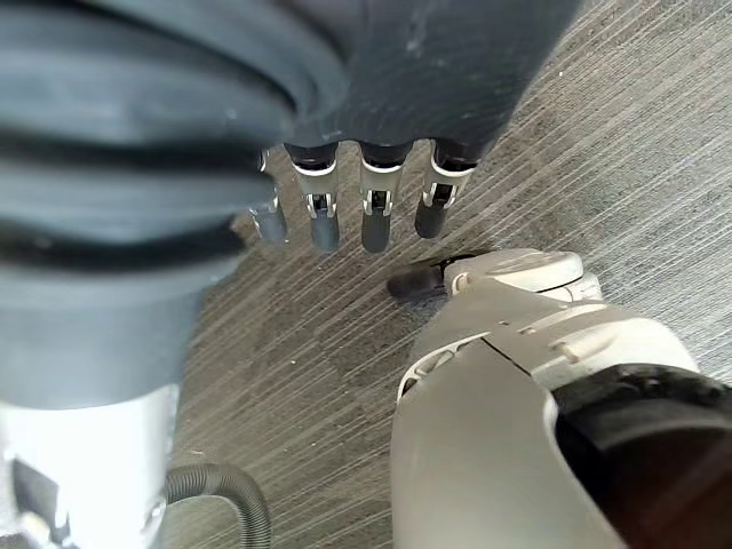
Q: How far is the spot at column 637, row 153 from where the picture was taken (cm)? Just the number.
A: 51.5
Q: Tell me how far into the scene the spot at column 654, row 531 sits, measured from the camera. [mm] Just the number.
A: 95
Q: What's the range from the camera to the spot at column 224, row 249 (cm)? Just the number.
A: 6.3
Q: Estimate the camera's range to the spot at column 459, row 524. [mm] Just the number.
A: 120
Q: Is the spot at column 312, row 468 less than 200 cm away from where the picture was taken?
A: Yes
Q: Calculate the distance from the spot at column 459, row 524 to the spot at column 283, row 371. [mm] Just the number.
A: 620
